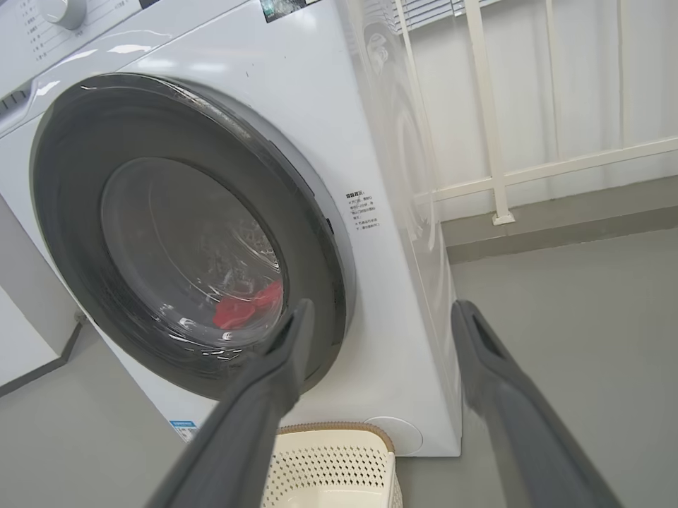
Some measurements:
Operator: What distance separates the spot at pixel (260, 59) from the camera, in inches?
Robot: Approximately 14.9 in
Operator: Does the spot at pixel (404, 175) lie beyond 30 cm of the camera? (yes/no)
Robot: Yes
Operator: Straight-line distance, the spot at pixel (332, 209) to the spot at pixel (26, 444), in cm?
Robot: Approximately 137.3 cm
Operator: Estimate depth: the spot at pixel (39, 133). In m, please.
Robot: Approximately 0.450 m
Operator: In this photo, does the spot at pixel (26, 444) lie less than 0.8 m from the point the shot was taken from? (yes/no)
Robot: No
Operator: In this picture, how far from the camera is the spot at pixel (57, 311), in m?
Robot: Approximately 1.728 m
